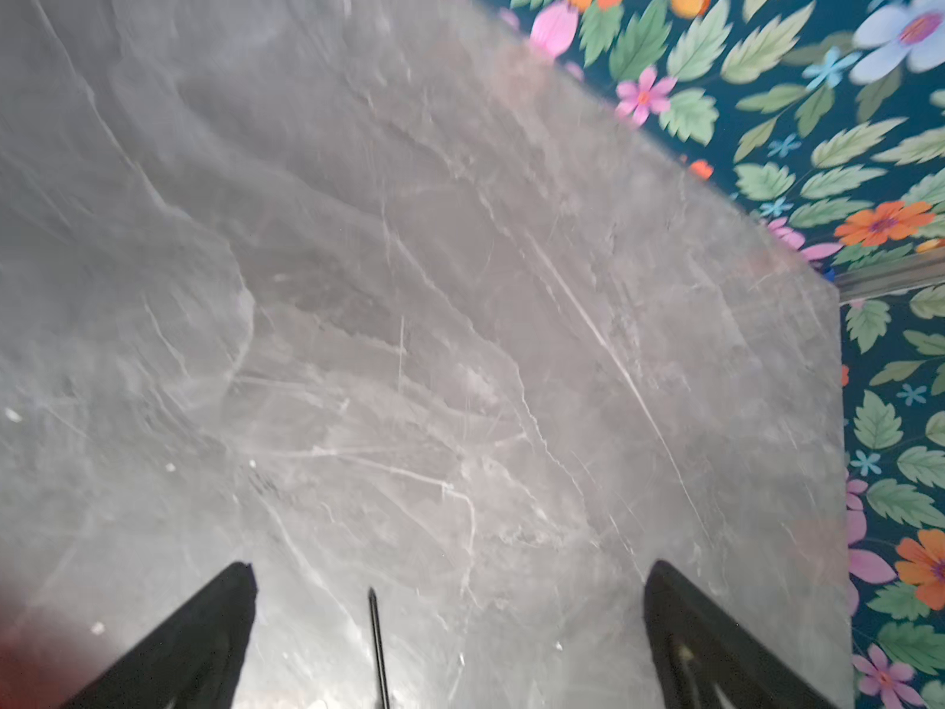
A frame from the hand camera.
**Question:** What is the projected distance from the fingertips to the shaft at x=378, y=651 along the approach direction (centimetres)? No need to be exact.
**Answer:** 8

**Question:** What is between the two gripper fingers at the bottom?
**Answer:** A thin dark stick

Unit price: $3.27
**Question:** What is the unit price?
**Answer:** $3.27

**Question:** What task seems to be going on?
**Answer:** The gripper seems to be reaching for a thin dark stick on a grey marbled surface.

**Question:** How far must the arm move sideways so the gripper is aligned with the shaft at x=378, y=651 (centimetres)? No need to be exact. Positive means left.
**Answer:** +5

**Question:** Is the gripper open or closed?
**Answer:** The gripper is open.

